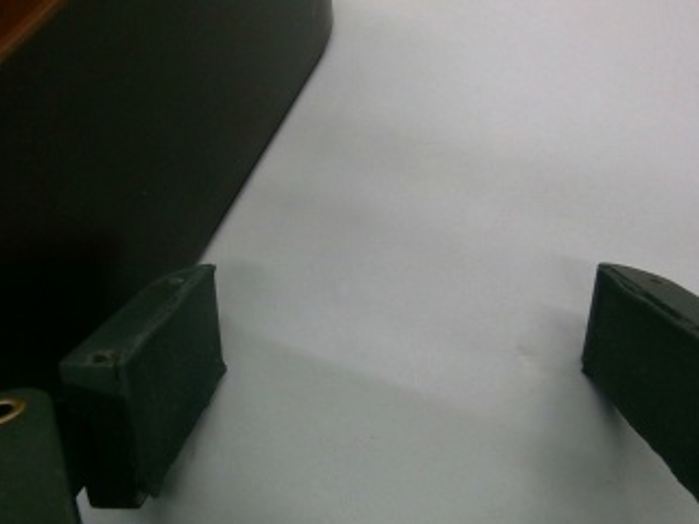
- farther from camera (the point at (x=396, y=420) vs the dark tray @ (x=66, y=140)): The point at (x=396, y=420).
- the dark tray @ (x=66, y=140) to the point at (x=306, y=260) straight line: 3.0 inches.
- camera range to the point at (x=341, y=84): 7.8 inches.
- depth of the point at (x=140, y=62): 4.6 inches.
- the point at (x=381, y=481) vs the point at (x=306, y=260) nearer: The point at (x=381, y=481).
